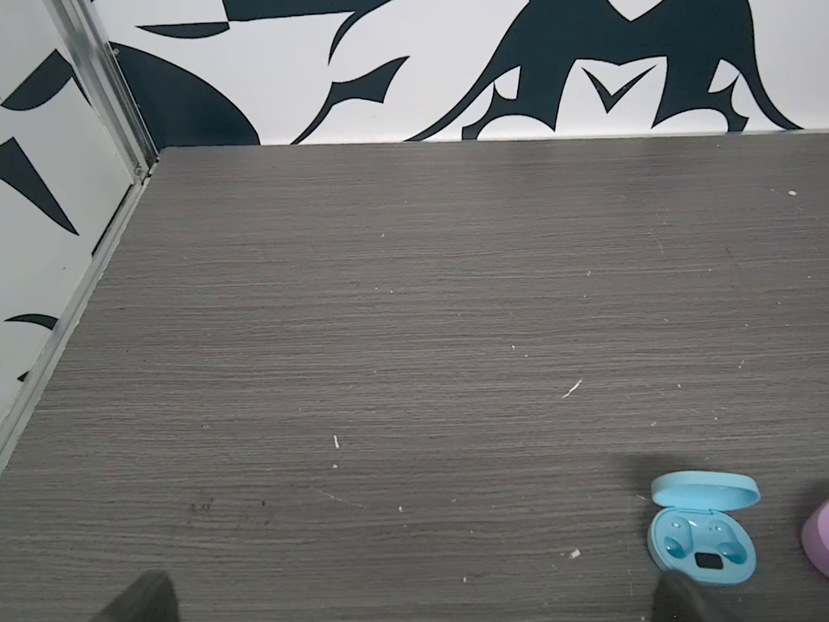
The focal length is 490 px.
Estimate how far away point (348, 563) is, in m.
0.313
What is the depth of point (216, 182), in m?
0.573
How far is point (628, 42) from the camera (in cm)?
56.0
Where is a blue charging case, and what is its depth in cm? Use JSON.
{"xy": [700, 541], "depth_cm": 29.8}
